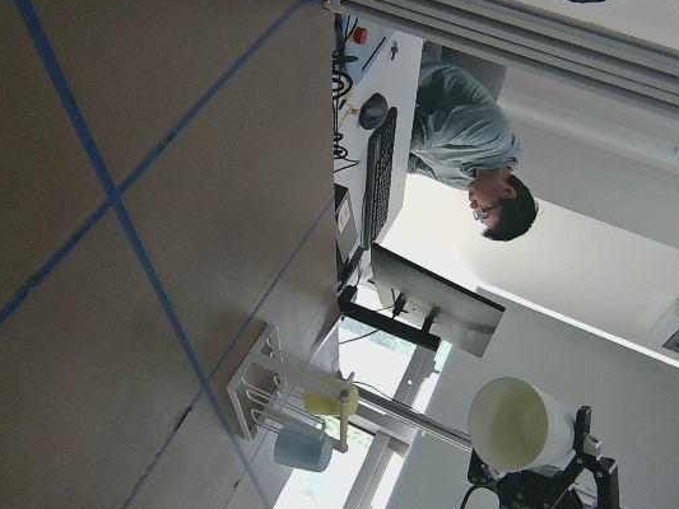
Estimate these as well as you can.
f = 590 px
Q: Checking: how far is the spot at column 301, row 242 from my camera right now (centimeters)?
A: 98.6 centimeters, roughly.
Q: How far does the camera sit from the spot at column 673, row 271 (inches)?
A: Somewhere near 95.9 inches.
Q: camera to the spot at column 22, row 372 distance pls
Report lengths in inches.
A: Depth: 19.4 inches.
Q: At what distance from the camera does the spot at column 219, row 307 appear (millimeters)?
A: Its depth is about 792 millimeters.
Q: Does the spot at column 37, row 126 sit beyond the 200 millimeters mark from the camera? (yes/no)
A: Yes.
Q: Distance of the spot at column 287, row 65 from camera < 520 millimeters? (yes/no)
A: No.
